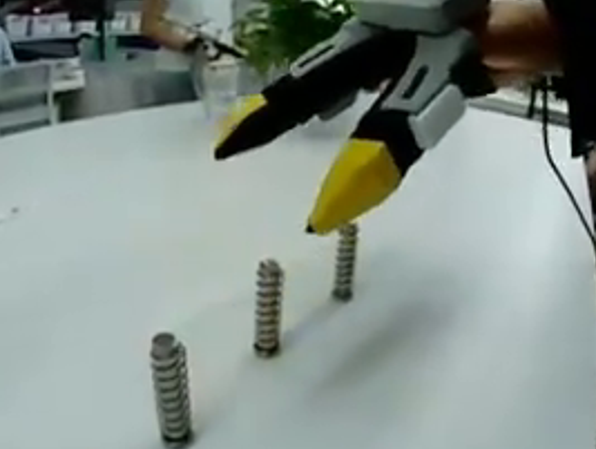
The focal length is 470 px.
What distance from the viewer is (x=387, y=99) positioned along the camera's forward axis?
22.5cm

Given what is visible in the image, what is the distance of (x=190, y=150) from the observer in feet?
2.614

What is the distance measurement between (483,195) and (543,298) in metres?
0.301

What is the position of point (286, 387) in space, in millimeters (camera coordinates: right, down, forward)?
(-6, 87, 242)

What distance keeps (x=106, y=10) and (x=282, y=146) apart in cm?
373.5

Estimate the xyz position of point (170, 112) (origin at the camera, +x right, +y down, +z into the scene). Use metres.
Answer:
(-0.357, -0.317, 1.273)

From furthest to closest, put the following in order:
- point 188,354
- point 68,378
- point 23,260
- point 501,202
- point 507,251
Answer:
point 501,202 → point 507,251 → point 23,260 → point 188,354 → point 68,378

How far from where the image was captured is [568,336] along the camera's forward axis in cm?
29.3

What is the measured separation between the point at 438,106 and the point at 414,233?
0.269m

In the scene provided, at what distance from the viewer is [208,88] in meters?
1.108

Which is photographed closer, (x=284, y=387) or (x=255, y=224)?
(x=284, y=387)

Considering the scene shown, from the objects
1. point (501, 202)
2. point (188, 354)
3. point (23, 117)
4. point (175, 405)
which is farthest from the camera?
point (23, 117)

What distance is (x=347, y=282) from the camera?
1.107 feet

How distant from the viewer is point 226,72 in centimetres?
109.7

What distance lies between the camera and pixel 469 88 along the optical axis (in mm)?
230

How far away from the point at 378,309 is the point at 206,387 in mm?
139

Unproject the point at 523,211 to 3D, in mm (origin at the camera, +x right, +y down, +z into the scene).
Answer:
(293, -20, 566)

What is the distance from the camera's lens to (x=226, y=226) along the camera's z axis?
0.459 m

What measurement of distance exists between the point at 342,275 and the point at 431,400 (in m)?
0.123

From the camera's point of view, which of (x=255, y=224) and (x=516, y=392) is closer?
(x=516, y=392)

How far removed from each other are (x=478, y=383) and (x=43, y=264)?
1.145 feet

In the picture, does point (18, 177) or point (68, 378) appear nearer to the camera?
point (68, 378)

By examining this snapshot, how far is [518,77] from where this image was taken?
25.8 centimetres
